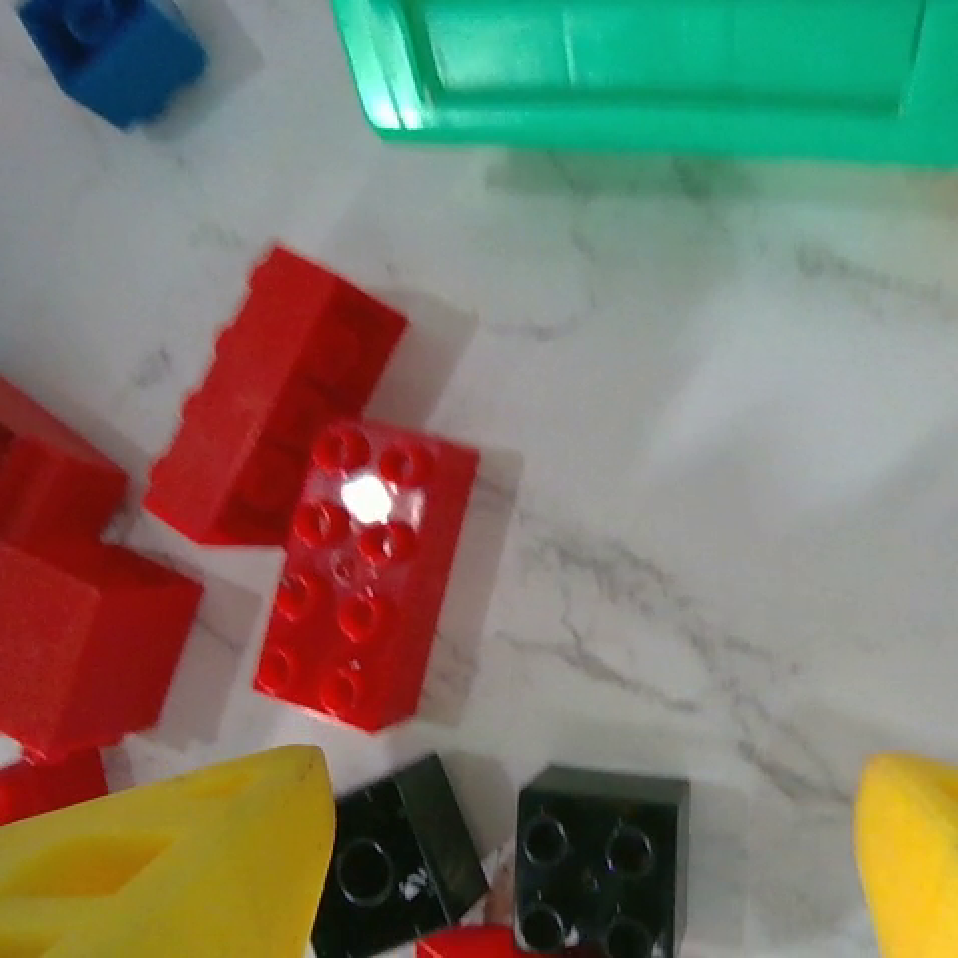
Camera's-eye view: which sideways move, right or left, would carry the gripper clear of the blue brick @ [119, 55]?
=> right
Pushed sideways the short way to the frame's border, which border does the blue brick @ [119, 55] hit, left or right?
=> left
